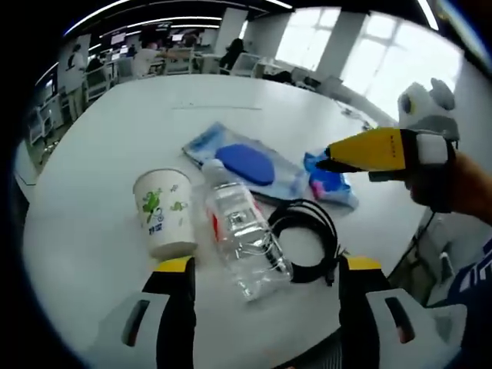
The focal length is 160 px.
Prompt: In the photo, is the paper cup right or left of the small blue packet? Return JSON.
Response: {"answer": "left"}

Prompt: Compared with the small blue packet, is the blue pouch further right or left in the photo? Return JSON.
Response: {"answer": "left"}

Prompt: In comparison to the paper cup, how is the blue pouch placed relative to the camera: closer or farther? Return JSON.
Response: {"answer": "farther"}

